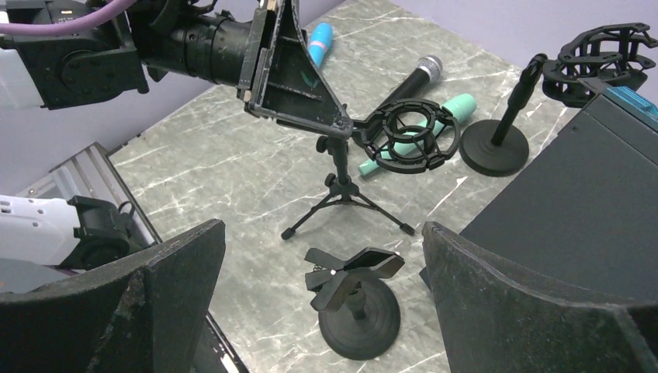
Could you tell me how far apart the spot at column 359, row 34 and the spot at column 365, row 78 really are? Estimated: 0.14 m.
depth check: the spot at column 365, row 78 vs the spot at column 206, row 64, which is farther The spot at column 365, row 78 is more distant.
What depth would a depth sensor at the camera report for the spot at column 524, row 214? Around 0.31 m.
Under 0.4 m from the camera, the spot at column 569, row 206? Yes
